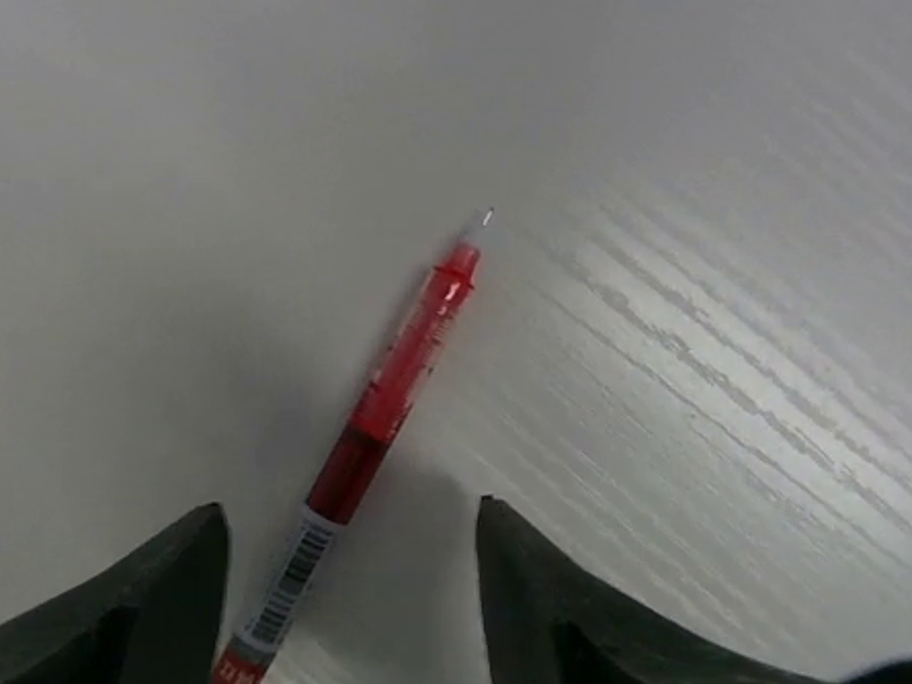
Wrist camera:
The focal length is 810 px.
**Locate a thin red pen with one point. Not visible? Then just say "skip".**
[371, 394]

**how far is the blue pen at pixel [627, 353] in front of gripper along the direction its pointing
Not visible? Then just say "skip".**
skip

